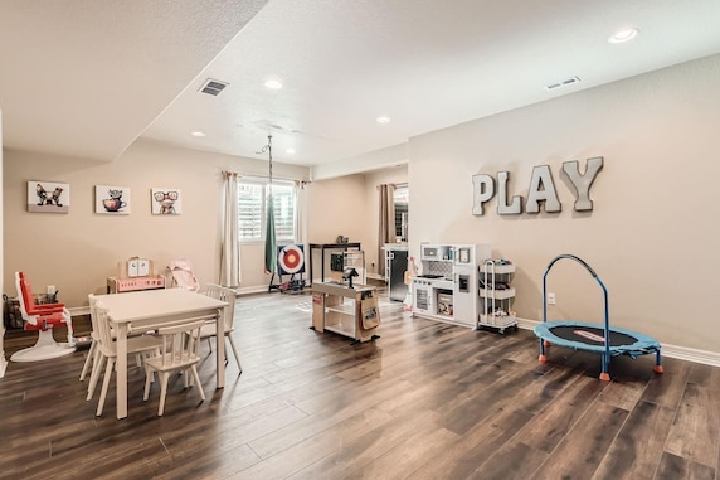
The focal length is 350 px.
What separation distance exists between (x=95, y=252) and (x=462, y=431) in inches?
235

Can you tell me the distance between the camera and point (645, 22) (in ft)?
8.26

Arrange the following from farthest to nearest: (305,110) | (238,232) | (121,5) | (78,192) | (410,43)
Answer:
(238,232)
(78,192)
(305,110)
(410,43)
(121,5)

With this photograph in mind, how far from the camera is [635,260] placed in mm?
3576

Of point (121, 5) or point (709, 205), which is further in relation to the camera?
point (709, 205)

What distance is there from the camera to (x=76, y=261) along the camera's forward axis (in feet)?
17.9

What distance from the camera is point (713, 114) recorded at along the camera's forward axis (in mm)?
3111

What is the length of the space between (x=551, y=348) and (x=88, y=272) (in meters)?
6.59

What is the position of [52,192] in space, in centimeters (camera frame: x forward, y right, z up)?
(525, -455, 71)

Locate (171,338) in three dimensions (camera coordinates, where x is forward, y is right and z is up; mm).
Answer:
(2696, -1424, -743)

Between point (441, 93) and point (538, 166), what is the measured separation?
150 centimetres

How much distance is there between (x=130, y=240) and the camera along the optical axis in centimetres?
588

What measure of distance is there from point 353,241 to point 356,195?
1178 mm

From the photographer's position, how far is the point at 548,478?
1781 millimetres

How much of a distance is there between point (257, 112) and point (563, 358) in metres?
4.44

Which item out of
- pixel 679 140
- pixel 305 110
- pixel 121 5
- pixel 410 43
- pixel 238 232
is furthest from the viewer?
pixel 238 232

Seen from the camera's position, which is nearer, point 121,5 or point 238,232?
point 121,5

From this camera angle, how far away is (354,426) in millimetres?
2286

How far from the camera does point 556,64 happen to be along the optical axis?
3187 mm

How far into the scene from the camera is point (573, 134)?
393 centimetres

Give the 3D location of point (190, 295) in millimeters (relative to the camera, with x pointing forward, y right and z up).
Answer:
(3291, -1570, -512)

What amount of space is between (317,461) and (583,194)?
3.75 metres
